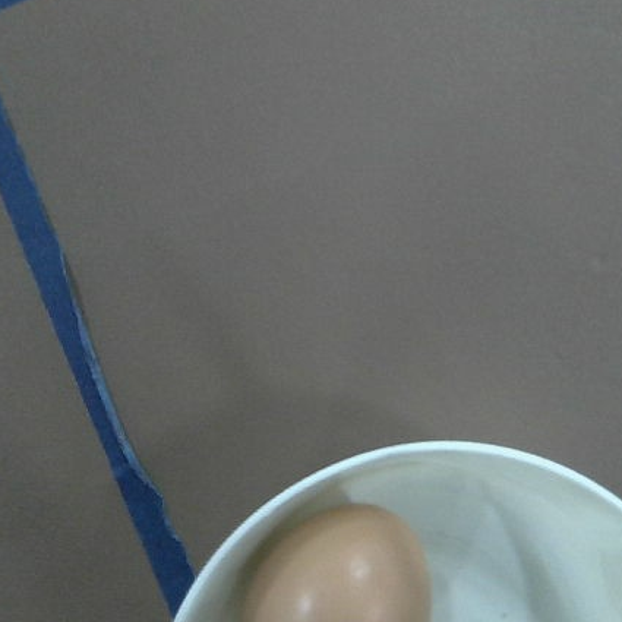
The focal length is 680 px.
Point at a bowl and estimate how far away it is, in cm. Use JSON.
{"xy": [553, 577], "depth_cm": 17.9}
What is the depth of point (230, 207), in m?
0.192
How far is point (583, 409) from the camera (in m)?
0.192
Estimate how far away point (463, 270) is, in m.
0.193
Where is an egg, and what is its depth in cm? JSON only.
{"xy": [338, 594], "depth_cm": 15.4}
